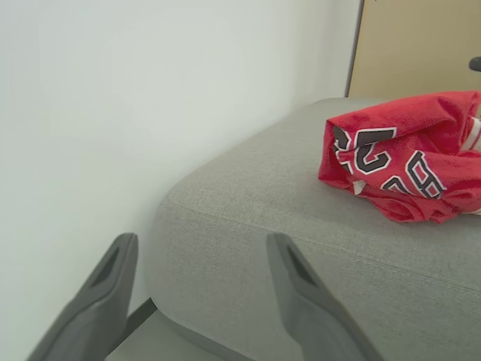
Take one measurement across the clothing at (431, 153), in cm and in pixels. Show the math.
True size ≈ 13.8 cm
Opposite edges: (428, 219), (434, 93)
Size in pixels = √((434 − 428)² + (219 − 93)²) = 126 px
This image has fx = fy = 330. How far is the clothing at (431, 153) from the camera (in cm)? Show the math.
Depth = focal length × true size / size in pixels = 330 × 13.8 / 126 = 36.1 cm
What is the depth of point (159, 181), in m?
0.64
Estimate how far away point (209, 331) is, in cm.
52.0
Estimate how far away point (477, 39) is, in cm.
140.2
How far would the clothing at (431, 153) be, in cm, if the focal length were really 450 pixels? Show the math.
Depth = focal length × true size / size in pixels = 450 × 13.8 / 126 = 49.3 cm
